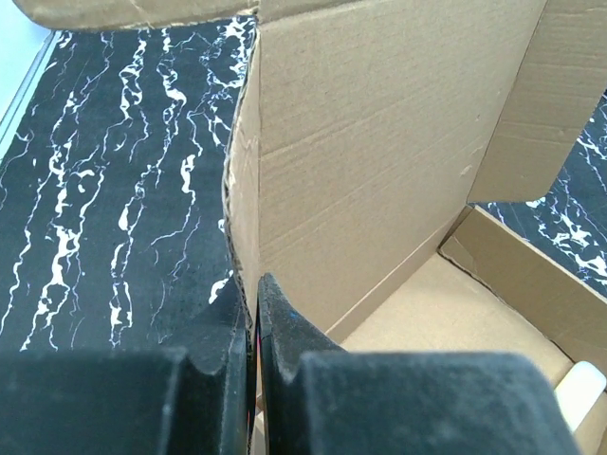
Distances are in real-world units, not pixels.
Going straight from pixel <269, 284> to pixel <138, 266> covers 0.278m.
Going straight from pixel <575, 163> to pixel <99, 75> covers 0.582m.
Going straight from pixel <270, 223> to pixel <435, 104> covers 0.116m.
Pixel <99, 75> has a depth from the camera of 0.501m.
